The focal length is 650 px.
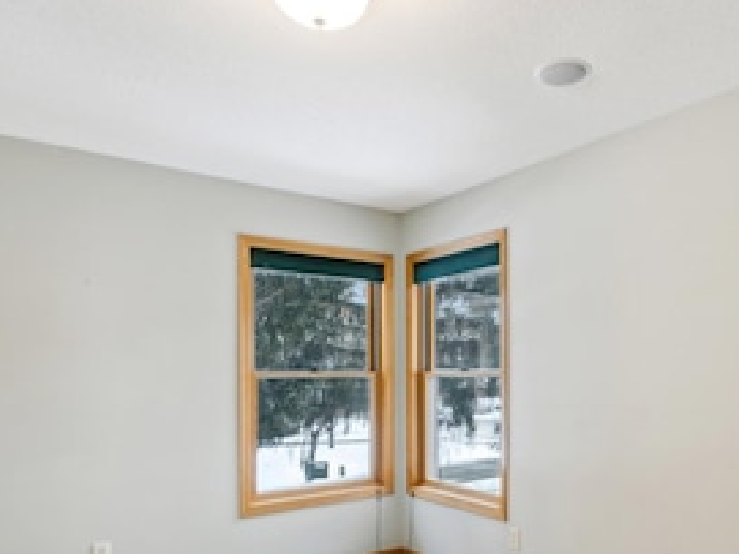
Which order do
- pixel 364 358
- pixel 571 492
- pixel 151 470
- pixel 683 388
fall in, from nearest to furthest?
pixel 683 388 → pixel 571 492 → pixel 151 470 → pixel 364 358

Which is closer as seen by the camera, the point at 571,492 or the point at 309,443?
the point at 571,492

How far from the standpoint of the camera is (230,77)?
9.19ft

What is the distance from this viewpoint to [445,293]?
4.39 metres

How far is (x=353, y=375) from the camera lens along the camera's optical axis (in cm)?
447

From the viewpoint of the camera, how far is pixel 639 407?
278 centimetres

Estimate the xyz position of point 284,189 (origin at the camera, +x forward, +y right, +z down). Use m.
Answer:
(4.31, -0.46, -0.50)

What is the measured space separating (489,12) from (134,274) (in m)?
2.47

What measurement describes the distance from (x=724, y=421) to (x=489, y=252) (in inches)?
69.3

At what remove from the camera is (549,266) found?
338 centimetres

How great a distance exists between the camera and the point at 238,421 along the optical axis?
13.2 feet

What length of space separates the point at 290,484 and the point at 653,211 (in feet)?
9.17

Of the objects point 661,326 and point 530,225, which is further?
point 530,225

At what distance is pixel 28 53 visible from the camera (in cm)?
273

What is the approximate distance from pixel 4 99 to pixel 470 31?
2.03m

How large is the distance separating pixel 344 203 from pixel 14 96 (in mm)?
1903

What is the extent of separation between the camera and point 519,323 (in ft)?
11.6

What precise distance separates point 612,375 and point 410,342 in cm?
179

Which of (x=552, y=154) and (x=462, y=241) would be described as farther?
(x=462, y=241)

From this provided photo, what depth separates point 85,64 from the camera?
2.79 m

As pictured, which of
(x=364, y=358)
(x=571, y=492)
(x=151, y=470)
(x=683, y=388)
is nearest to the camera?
(x=683, y=388)

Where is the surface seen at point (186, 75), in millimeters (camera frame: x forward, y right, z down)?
(2811, -646, -736)

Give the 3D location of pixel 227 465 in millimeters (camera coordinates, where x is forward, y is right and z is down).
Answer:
(3942, -795, 1143)
